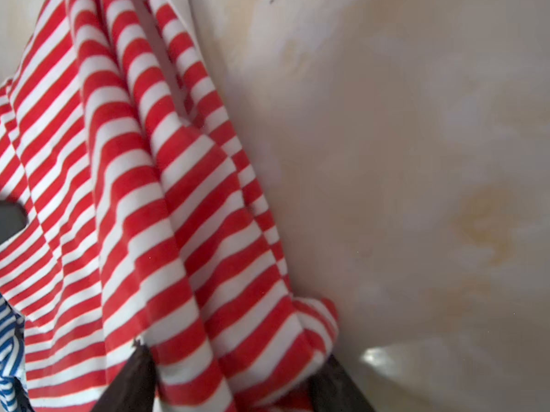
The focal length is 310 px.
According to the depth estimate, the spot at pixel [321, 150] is 8.4 cm from the camera.
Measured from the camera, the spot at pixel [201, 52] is 9.6 cm away.
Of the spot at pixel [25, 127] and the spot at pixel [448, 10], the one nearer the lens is the spot at pixel [448, 10].
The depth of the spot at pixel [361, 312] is 8.9 cm.
